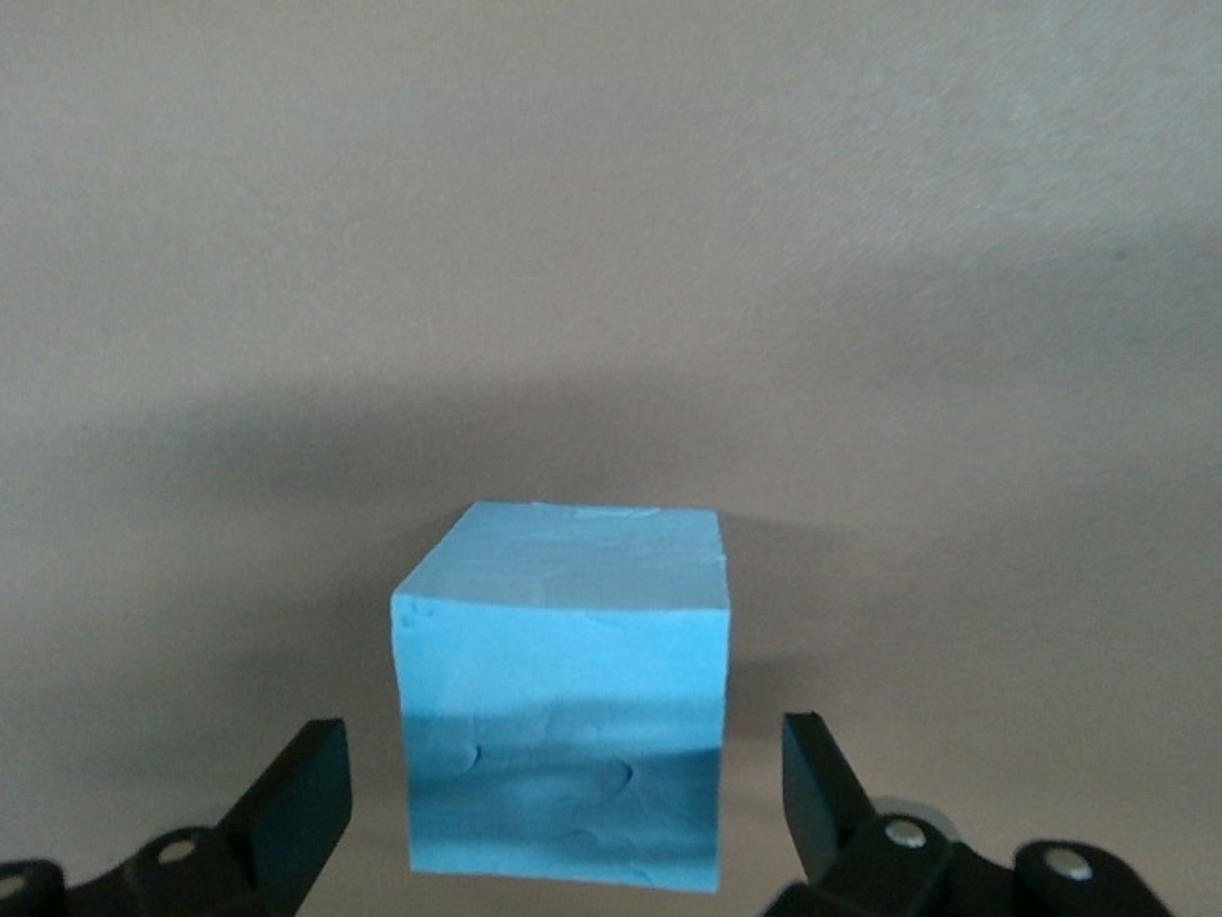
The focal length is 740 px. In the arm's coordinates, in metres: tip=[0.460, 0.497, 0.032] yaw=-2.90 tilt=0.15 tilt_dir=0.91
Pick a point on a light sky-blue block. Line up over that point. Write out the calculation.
Light sky-blue block: at (564, 690)
Where the gripper would land: (567, 730)
Error right in the picture ≈ 0.006 m
Error up in the picture ≈ 0.028 m
Picture right, in the arm's axes = (cos(yaw), sin(yaw)) = (cos(-2.90), sin(-2.90)) = (-0.971, -0.239)
Picture up, in the arm's axes = (-sin(yaw), cos(yaw)) = (0.239, -0.971)
Move = error right × picture right + error up × picture up = 0.006 × (-0.971, -0.239) + 0.028 × (0.239, -0.971) = (0.001, -0.029) m
Goal = tip + move = (0.460, 0.497) + (0.001, -0.029) = (0.461, 0.468) m
Distance to move = √(0.001² + (-0.029)²) = 0.029 m
Already lined up (within 0.02 m)? 0.029 ≥ 0.02, so no
